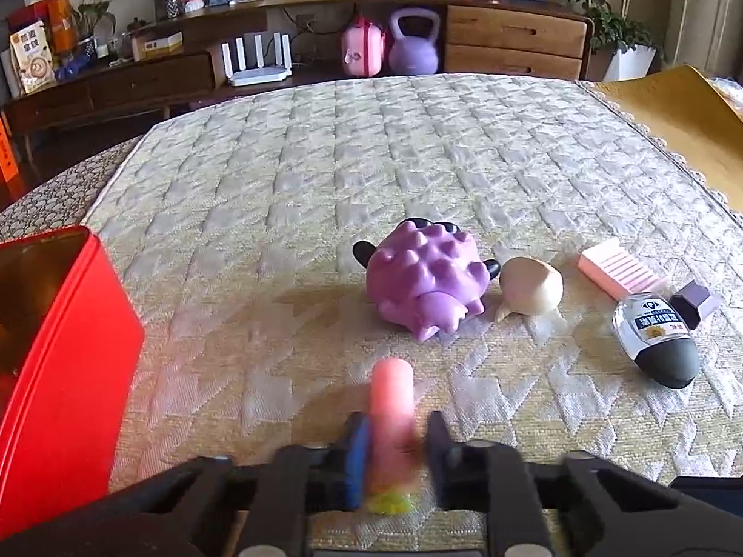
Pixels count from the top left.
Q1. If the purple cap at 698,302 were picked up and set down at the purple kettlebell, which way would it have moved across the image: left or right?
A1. left

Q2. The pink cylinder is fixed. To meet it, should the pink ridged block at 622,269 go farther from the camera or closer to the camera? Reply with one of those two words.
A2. closer

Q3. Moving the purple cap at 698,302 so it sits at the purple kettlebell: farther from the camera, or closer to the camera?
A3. farther

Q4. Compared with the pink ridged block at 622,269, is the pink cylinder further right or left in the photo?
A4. left

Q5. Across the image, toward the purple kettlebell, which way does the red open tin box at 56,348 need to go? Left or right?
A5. right

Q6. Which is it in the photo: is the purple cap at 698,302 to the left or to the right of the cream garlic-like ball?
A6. right

